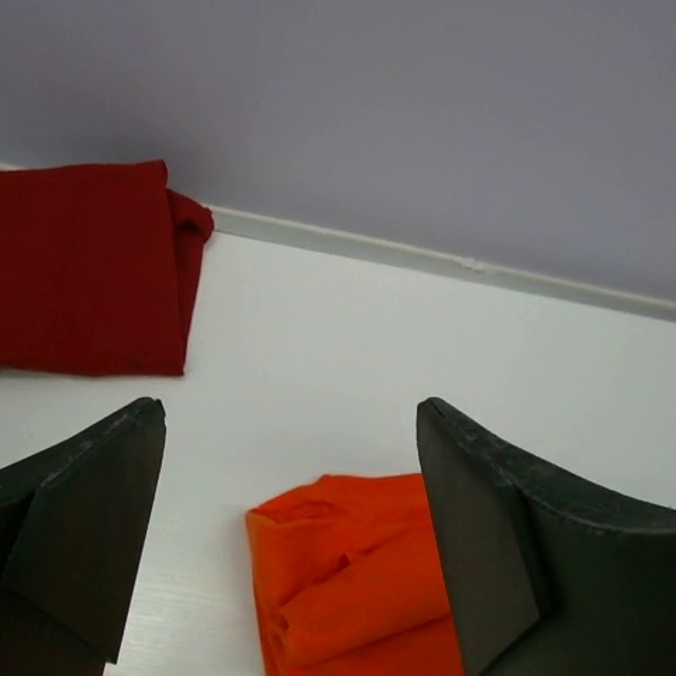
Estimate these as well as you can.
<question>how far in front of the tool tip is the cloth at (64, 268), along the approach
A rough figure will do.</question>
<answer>27 centimeters</answer>
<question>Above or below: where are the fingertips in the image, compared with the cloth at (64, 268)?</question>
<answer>below</answer>
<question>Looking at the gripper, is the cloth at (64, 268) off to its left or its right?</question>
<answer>left</answer>
